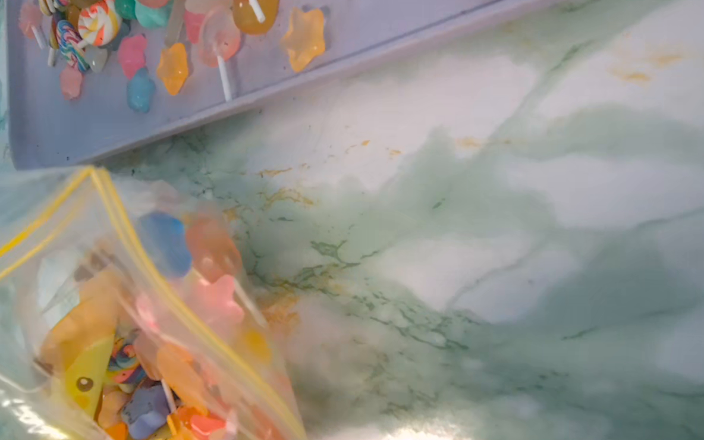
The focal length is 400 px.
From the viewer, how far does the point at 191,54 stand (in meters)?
0.193

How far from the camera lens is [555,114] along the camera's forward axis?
122mm

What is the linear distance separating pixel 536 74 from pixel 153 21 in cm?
17.4

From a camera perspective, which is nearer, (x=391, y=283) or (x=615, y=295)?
(x=615, y=295)

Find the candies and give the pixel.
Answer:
(183, 438)

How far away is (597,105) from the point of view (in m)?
0.118

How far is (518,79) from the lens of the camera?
0.128 meters

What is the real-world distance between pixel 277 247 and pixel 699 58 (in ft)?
0.439

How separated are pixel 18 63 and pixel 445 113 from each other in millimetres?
326

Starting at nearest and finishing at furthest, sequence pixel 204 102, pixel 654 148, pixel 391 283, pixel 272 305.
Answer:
1. pixel 654 148
2. pixel 391 283
3. pixel 272 305
4. pixel 204 102

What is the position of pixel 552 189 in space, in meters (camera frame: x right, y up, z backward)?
(0.055, 0.007, -0.121)

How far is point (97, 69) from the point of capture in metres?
0.234

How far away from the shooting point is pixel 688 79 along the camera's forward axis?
0.110m

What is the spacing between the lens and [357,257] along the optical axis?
0.481ft

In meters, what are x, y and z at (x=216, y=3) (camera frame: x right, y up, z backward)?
(-0.060, 0.088, -0.177)

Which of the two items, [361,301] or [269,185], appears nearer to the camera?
[361,301]

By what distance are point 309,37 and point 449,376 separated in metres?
0.122

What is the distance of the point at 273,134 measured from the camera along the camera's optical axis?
6.65 inches
